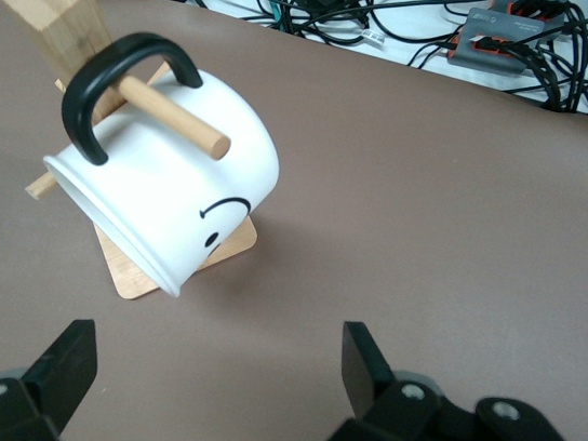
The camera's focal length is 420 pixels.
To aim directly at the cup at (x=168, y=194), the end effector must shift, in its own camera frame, up.
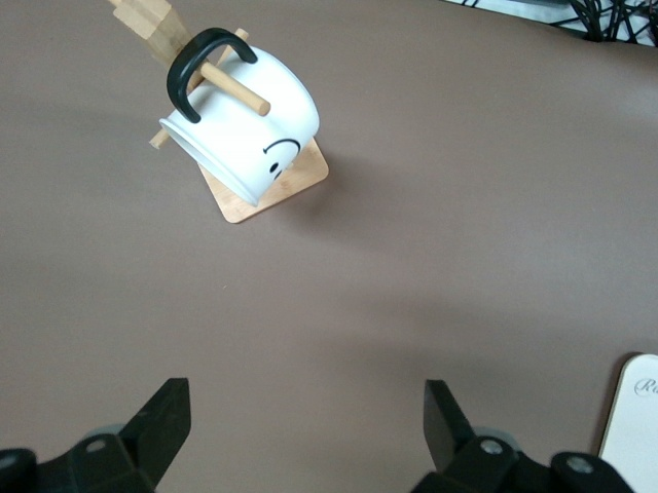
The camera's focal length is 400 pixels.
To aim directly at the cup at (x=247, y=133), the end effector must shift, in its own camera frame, up.
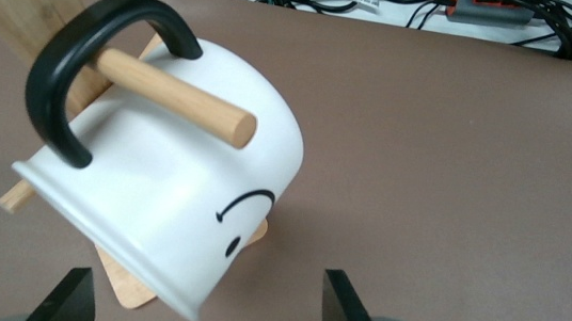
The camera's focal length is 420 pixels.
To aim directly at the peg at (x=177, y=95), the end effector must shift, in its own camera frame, up.
